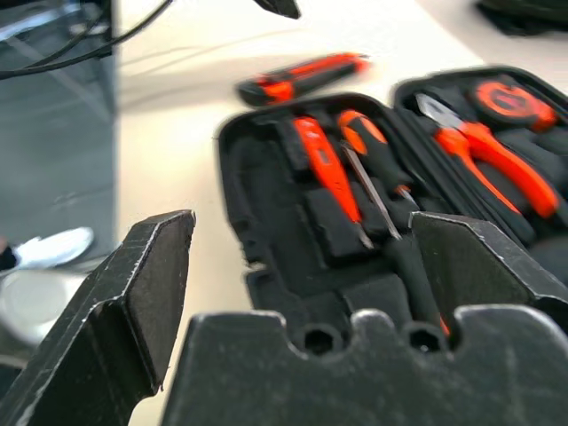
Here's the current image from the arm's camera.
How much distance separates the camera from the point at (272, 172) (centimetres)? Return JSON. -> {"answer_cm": 26.7}
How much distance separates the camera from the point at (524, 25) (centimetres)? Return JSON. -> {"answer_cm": 40.4}
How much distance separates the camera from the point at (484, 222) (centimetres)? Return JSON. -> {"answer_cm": 7.6}
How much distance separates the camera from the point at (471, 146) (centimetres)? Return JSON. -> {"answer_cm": 26.0}
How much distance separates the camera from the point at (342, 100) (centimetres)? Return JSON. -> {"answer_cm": 29.2}
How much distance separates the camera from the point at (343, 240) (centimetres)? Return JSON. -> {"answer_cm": 21.4}
